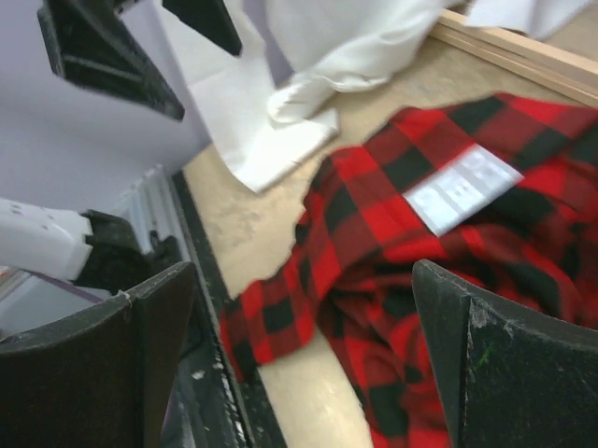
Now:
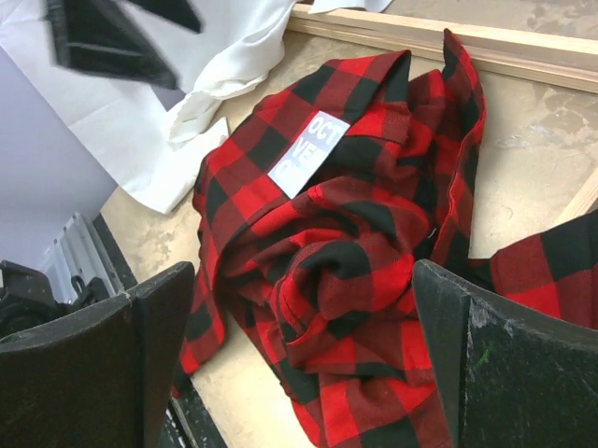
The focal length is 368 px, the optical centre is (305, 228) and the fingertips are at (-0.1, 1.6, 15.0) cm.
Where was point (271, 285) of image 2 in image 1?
[388, 314]
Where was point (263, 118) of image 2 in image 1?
[404, 132]
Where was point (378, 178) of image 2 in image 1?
[533, 237]
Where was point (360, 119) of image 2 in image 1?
[535, 172]
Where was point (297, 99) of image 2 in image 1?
[452, 124]
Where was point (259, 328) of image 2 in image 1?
[349, 344]
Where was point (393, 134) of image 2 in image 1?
[573, 199]
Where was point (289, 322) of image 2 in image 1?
[420, 368]
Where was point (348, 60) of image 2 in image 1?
[527, 99]
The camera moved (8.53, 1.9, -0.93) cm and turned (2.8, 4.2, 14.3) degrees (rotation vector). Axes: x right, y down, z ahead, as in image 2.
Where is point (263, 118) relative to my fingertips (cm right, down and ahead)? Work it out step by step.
Same point in image 1: (404, 132)
Lens distortion: small
With the camera's turn undone = (404, 132) rotated by (-2.8, -4.2, -14.3) degrees = (351, 135)
Disparity in x = 351 - 263 = 88 px
Pixels from centre = 351 - 305 = 46 px
Depth = (focal length * move right - pixels from centre * move ahead) / disparity = (368 * 8.53 - 46 * (-0.93)) / 88 = (3139.04 - (-42.78)) / 88 = 3181.82 / 88 = 36.2 cm
Right of the camera = (x - centre x) * depth / focal length = (263 - 305) * 36.2 / 368 = -4.1 cm
Down from the camera = (y - centre y) * depth / focal length = (118 - 228) * 36.2 / 368 = -10.8 cm
Offset = (right, down, depth) - fingertips = (-4.1, -10.8, 36.2) - (-0.1, 1.6, 15.0) = (-4.0, -12.4, 21.2) cm
If I closed now, would that point be between the fingertips? no
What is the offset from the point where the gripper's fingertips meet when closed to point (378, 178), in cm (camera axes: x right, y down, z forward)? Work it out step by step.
Same point in image 1: (533, 237)
Lens distortion: small
With the camera's turn undone = (533, 237) rotated by (-2.8, -4.2, -14.3) degrees = (495, 203)
Disparity in x = 495 - 378 = 117 px
Pixels from centre = 495 - 305 = 190 px
Depth = (focal length * move right - pixels from centre * move ahead) / disparity = (368 * 8.53 - 190 * (-0.93)) / 117 = (3139.04 - (-176.7)) / 117 = 3315.74 / 117 = 28.3 cm
Right of the camera = (x - centre x) * depth / focal length = (378 - 305) * 28.3 / 368 = 5.6 cm
Down from the camera = (y - centre y) * depth / focal length = (178 - 228) * 28.3 / 368 = -3.8 cm
Offset = (right, down, depth) - fingertips = (5.6, -3.8, 28.3) - (-0.1, 1.6, 15.0) = (5.7, -5.4, 13.3) cm
If I closed now, would that point be between the fingertips? no
